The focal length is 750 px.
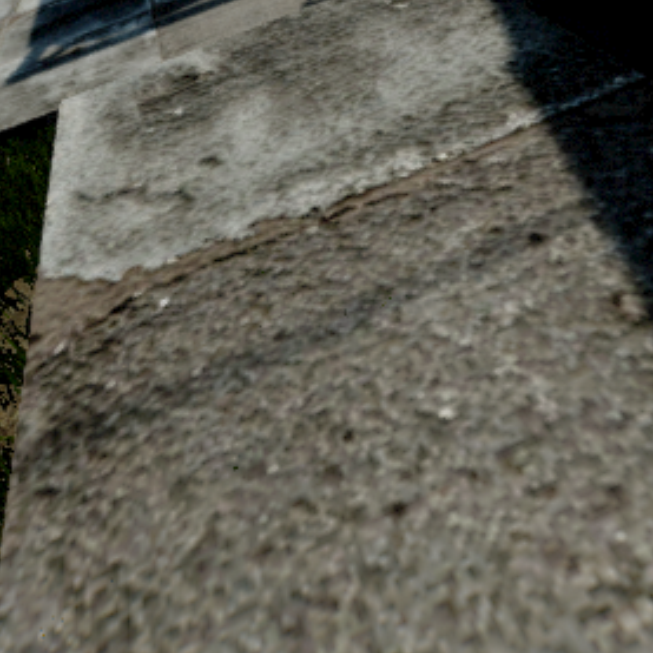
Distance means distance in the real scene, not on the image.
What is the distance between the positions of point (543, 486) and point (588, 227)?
43.2 inches

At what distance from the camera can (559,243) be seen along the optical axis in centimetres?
279

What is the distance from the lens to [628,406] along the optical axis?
2244 millimetres

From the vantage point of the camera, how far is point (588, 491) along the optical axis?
2.11 m

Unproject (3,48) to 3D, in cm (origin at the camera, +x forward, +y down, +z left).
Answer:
(859, -332, 383)

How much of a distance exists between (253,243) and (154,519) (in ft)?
4.30

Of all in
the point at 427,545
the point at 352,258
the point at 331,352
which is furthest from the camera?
the point at 352,258

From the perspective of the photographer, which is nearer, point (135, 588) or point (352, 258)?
point (135, 588)

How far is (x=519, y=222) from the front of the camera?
2.93m

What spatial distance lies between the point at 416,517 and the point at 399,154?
6.19 ft

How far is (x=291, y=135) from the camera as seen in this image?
13.1 feet

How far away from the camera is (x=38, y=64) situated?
774cm

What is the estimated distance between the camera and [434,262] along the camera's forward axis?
2.92 m

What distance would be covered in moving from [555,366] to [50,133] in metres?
5.30

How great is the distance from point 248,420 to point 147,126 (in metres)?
2.65

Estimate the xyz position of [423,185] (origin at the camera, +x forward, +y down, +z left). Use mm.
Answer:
(3303, -645, -434)

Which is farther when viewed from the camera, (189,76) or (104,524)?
(189,76)

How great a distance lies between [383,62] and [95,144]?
186 cm

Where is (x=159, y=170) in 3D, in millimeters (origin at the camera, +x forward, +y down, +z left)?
(4132, -882, 929)

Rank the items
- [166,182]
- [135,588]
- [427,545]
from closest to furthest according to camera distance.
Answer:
[427,545] < [135,588] < [166,182]

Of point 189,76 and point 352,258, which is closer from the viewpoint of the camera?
point 352,258

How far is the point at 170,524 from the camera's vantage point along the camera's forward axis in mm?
2462

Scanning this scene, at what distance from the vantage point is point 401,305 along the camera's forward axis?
281cm
